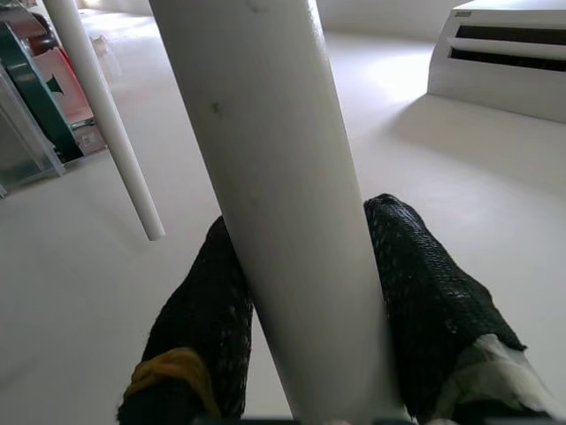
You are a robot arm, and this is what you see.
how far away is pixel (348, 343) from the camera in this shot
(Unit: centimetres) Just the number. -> 6.6
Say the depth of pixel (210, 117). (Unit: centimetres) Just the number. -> 6.1
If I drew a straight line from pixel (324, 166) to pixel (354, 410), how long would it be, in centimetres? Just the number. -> 4.7
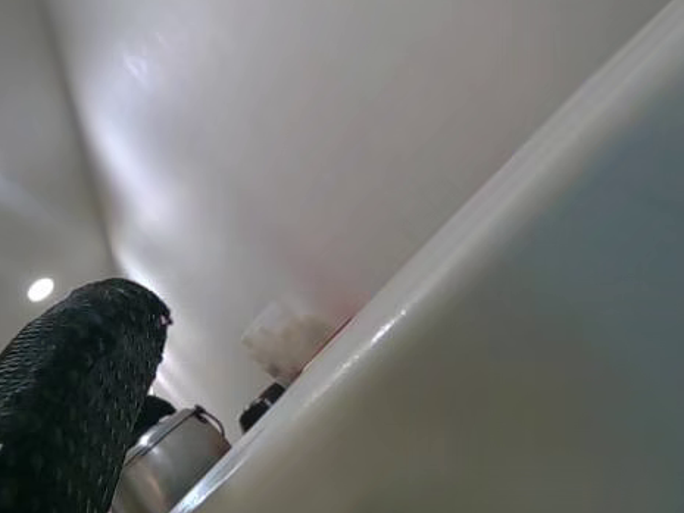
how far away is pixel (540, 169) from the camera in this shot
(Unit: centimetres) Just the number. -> 6.7
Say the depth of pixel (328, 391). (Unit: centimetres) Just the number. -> 7.1
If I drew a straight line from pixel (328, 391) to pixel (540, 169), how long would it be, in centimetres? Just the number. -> 3.5
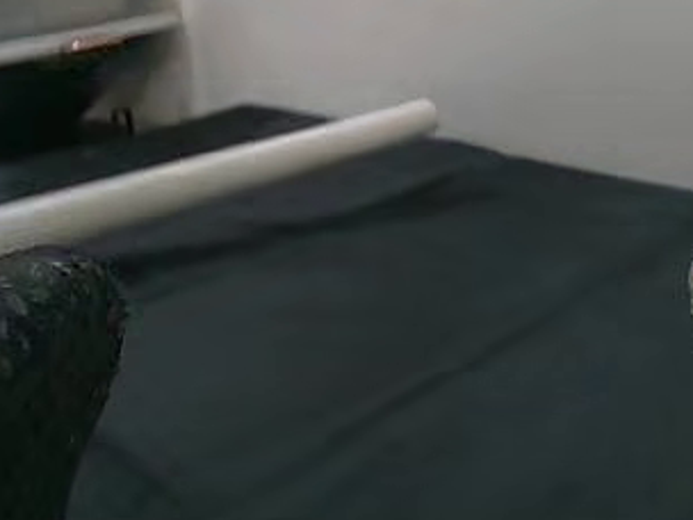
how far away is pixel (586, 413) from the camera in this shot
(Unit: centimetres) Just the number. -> 41.8
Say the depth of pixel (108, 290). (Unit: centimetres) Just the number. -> 9.9
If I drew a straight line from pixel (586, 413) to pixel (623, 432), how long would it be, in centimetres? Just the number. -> 2.0
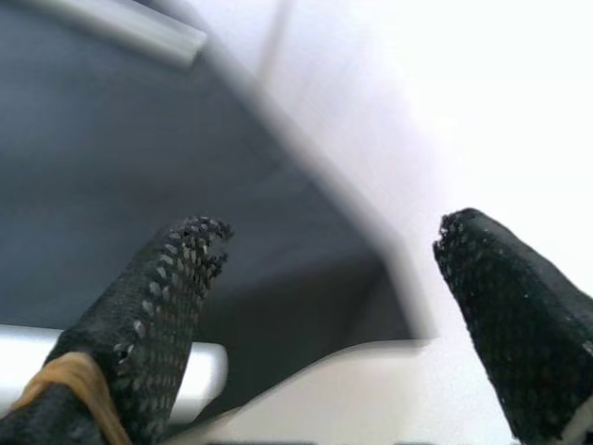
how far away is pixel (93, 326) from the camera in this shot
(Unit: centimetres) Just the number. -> 6.1
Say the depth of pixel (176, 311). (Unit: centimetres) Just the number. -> 7.4
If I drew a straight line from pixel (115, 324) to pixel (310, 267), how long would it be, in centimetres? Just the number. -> 23.4
